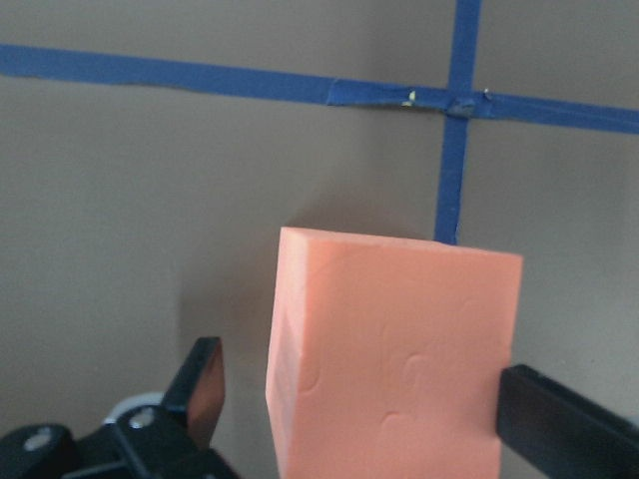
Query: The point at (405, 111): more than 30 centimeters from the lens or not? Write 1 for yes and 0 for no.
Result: 0
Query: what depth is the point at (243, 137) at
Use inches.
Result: about 6.8 inches
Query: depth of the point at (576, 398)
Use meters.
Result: about 0.109 meters
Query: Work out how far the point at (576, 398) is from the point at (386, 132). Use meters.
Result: about 0.115 meters
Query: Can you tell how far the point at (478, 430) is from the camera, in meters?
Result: about 0.127 meters
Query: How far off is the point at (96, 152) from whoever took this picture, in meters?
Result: about 0.161 meters
